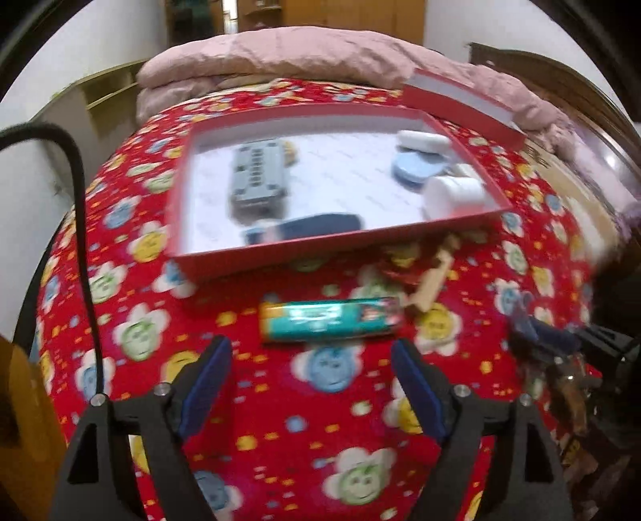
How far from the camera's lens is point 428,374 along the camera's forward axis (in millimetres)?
81

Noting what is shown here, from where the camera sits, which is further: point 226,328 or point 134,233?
point 134,233

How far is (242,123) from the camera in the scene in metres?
0.21

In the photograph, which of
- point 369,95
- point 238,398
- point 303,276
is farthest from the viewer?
point 369,95

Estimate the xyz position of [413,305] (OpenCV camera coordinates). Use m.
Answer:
(0.063, 0.019, 0.139)

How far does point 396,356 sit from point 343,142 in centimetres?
21.5

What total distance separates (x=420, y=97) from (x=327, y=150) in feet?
1.05

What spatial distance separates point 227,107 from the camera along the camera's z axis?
0.34 metres

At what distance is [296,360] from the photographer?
0.13m

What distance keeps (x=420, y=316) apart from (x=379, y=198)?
0.332 ft

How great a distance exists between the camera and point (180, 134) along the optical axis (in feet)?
0.89

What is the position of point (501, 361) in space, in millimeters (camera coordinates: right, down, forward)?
(140, 64, 131)

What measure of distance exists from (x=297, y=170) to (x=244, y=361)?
0.16m

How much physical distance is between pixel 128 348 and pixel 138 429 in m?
0.09

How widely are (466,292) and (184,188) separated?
0.759 feet

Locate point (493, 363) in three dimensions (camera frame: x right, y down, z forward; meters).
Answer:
(0.131, 0.064, 0.130)

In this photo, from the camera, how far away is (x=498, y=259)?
17.5cm

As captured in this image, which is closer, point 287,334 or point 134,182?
point 287,334

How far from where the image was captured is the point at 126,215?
0.563 feet

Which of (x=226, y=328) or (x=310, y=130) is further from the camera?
(x=310, y=130)

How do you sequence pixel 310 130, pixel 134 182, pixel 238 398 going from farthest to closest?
1. pixel 310 130
2. pixel 134 182
3. pixel 238 398

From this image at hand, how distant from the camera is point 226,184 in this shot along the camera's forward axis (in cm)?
19.0

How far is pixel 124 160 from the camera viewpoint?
0.24 m
